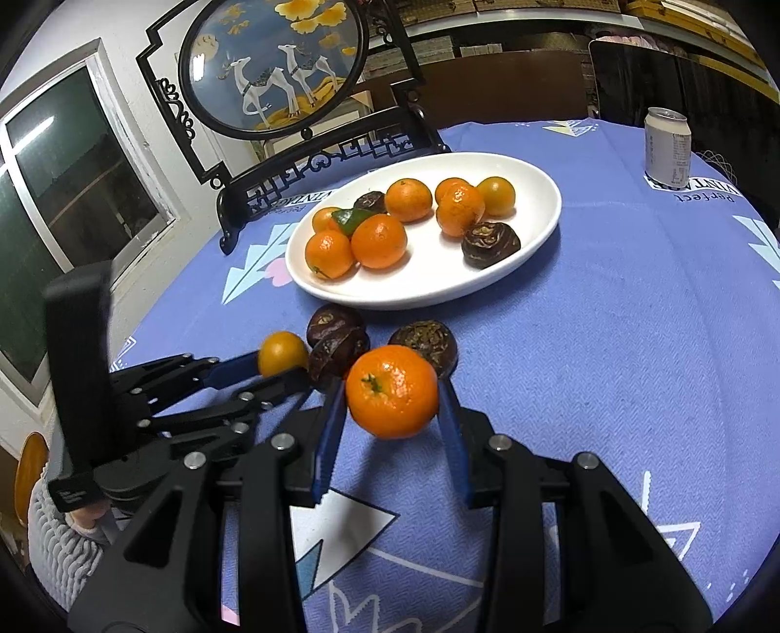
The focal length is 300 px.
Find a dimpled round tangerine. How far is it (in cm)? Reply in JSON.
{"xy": [392, 391], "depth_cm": 10.8}
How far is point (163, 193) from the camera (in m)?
1.00
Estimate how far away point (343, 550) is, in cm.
11.5
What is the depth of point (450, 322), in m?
0.20
